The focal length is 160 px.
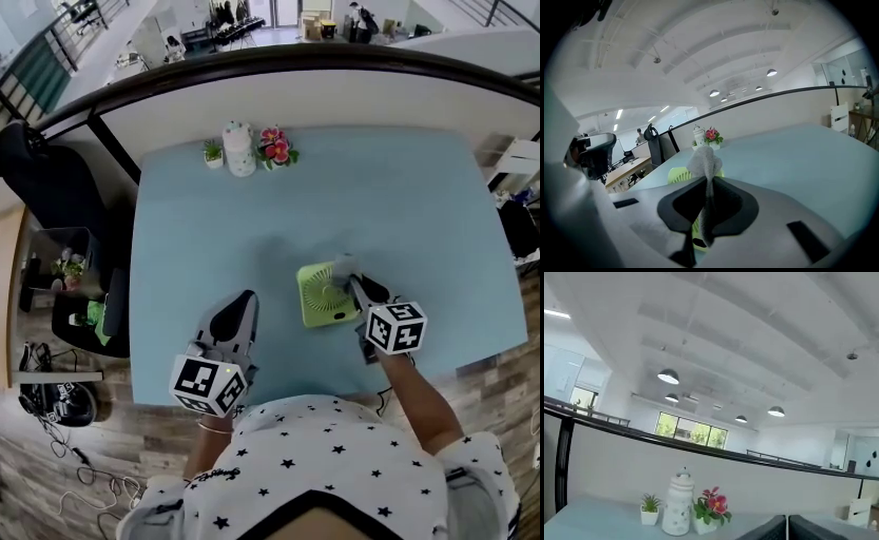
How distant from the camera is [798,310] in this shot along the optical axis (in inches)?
104.84

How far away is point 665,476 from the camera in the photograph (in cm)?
60.3

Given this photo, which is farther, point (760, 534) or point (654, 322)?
point (654, 322)

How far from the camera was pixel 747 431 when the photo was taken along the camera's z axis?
5.895m

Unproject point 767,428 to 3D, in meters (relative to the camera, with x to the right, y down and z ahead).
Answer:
(1.953, 0.787, 5.700)

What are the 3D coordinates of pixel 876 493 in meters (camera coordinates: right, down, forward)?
(1.510, 0.839, 0.882)

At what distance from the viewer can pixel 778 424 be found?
558.6 centimetres

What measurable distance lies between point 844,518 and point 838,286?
3065 mm

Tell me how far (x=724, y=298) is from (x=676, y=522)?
3.455 m

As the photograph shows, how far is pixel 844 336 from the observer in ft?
8.370

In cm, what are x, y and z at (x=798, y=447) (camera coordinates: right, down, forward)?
(272.3, 129.5, 464.5)

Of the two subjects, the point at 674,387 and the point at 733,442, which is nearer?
the point at 733,442

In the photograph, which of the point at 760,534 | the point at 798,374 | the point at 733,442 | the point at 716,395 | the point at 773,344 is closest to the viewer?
the point at 760,534

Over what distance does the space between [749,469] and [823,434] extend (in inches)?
182.25

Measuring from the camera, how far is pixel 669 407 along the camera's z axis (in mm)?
6131

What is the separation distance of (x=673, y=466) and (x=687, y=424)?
5.263 meters

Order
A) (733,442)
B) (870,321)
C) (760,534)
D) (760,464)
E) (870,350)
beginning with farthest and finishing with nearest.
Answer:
(733,442), (870,350), (870,321), (760,464), (760,534)

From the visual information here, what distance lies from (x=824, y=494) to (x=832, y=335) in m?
3.377

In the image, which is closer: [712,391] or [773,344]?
[773,344]

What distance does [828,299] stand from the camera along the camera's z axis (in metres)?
1.977

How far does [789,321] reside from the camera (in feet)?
10.041

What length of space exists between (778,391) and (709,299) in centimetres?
378.4

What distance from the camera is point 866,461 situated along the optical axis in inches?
128.51
